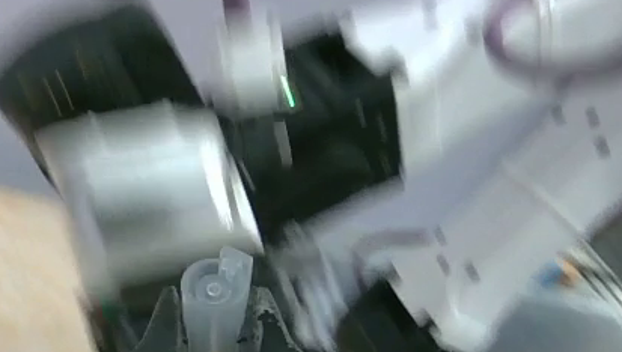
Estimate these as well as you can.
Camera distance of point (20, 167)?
Estimated at 65.6 centimetres.
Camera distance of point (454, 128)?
Estimated at 30.8 centimetres.
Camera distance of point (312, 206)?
Estimated at 27.6 centimetres.
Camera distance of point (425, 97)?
Estimated at 29.2 centimetres.
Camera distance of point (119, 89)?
Estimated at 22.4 centimetres.
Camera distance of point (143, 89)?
Estimated at 22.9 centimetres.
